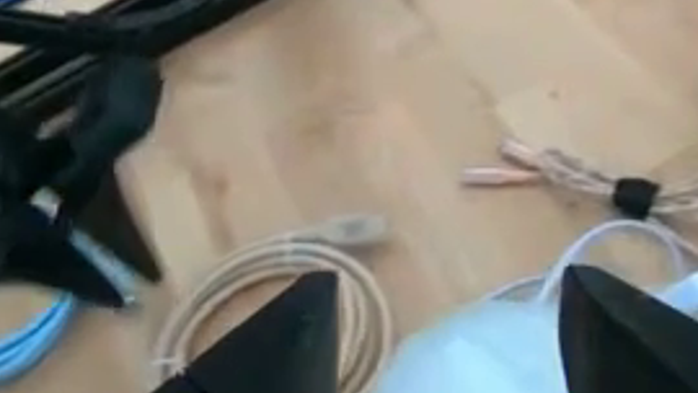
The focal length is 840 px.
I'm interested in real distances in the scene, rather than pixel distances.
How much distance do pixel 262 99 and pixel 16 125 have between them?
0.248 m

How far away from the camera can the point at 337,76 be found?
59.5cm

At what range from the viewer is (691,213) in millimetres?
451

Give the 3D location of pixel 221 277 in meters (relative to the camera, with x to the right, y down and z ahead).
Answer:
(-0.080, 0.050, 0.529)

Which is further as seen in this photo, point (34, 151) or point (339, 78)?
point (339, 78)

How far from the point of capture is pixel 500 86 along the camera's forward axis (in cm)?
54.4

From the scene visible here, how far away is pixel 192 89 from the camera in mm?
634

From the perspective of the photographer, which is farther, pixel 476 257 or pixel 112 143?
pixel 476 257

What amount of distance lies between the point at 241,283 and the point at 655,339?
452 millimetres

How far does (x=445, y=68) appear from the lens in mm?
568

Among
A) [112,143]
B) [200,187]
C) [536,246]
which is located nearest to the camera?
[112,143]

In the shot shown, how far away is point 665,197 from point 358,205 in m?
0.183

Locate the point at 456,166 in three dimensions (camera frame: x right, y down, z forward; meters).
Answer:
(0.067, -0.019, 0.520)

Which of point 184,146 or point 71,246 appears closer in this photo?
point 71,246

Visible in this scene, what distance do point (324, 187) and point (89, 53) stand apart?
0.757 feet

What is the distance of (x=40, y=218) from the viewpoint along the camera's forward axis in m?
0.375

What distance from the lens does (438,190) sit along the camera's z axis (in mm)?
515

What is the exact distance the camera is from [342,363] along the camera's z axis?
46.8cm

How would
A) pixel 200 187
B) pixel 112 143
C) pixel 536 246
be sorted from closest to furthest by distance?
pixel 112 143
pixel 536 246
pixel 200 187

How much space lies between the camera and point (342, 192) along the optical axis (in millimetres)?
536

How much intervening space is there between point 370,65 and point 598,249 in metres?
0.217

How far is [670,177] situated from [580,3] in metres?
0.154

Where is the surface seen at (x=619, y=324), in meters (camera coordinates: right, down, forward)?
(0.028, 0.013, 0.086)
